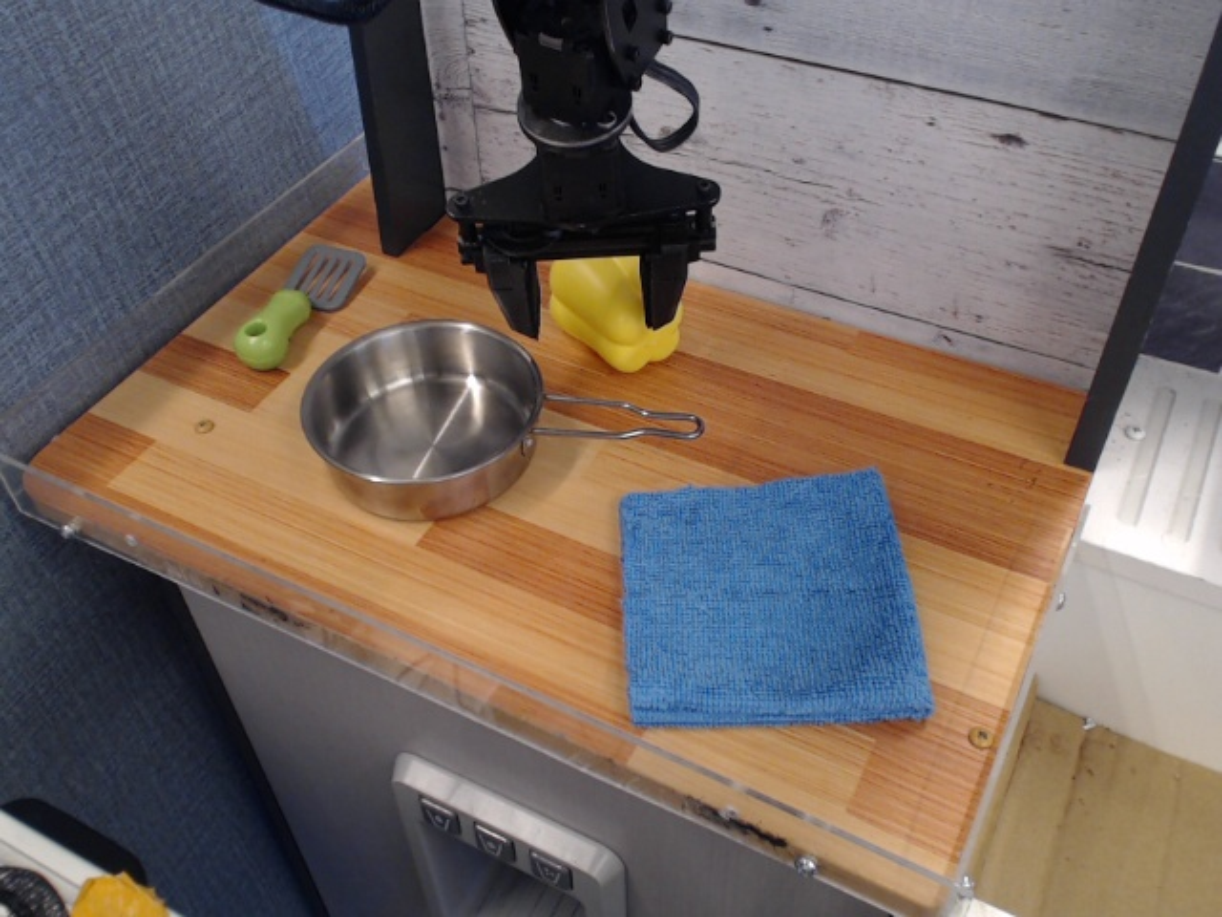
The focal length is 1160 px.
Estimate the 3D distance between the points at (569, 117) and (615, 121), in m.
0.016
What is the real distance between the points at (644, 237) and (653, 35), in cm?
8.6
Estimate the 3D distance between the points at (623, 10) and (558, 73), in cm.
3.3
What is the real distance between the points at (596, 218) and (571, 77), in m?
0.067
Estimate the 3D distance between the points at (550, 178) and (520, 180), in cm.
3.4
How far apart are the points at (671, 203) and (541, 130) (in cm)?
6.4
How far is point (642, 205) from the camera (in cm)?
43.4
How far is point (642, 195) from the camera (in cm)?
43.7
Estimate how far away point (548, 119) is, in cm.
39.5
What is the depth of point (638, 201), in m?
0.435
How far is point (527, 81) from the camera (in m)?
0.385
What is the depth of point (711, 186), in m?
0.438
